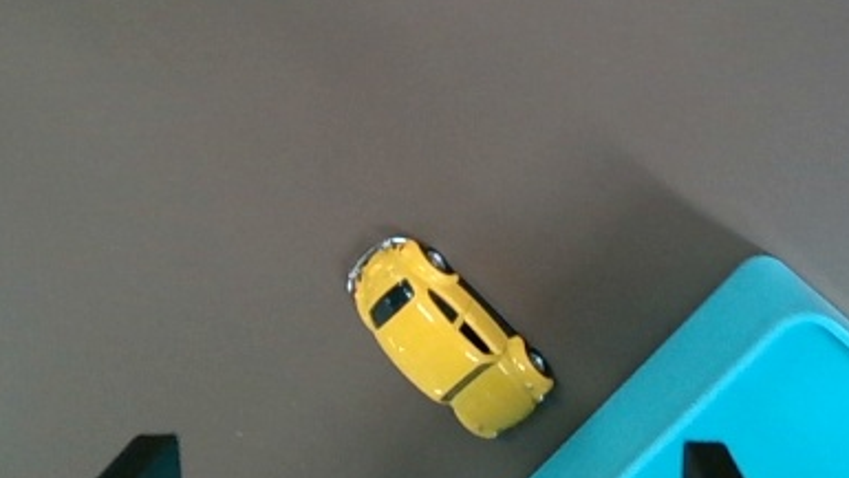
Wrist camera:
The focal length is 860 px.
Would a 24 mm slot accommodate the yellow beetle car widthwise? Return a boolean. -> False
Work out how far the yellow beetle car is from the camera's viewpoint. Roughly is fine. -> Approx. 386 mm.
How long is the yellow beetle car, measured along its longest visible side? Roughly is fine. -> Approx. 108 mm.
